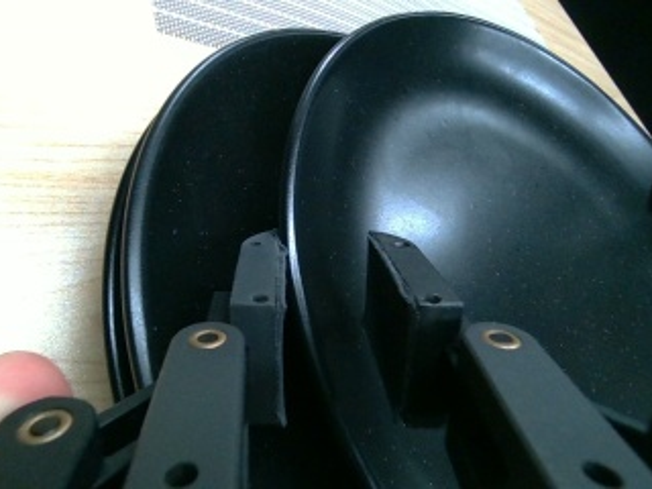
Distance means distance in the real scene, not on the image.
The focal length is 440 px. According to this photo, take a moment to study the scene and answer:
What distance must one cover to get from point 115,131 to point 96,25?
46mm

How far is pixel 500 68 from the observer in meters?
0.202

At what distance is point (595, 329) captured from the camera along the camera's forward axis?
19.2cm

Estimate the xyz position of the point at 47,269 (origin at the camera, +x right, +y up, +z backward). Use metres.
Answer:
(-0.071, -0.007, -0.107)

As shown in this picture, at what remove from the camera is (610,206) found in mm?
216

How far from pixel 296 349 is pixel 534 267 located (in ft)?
0.462

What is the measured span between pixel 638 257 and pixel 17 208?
0.245 meters

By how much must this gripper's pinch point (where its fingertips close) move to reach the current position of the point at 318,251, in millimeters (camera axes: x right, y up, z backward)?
(-2, 6, -11)

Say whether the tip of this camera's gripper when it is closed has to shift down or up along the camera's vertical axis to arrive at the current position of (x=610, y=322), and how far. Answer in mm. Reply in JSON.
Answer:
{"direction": "down", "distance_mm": 25}

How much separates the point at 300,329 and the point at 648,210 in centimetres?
19.9

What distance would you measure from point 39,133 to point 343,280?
9.8 centimetres

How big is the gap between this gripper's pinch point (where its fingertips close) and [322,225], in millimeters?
24

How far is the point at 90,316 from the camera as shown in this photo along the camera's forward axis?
108mm

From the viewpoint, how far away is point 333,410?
8.4 cm

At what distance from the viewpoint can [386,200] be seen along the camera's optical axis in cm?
16.9

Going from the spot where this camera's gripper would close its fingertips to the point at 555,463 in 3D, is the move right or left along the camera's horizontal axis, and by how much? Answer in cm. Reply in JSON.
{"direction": "right", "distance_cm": 2.5}

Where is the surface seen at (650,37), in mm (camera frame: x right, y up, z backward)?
(809, 519, -1179)

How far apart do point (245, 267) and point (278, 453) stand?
0.036 meters

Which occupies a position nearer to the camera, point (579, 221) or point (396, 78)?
point (396, 78)

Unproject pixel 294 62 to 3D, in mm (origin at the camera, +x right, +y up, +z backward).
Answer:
(-12, 67, -163)

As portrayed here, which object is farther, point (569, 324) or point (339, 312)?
point (569, 324)

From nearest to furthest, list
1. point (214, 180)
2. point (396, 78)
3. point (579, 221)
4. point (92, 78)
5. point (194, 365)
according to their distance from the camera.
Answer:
point (194, 365)
point (214, 180)
point (92, 78)
point (396, 78)
point (579, 221)

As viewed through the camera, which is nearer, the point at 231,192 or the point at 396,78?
the point at 231,192

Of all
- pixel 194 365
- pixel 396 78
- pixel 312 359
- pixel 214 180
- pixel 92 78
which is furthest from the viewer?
pixel 396 78

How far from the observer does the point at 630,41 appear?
3.976 ft

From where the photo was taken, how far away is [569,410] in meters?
0.058

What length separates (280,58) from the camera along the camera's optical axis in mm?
159
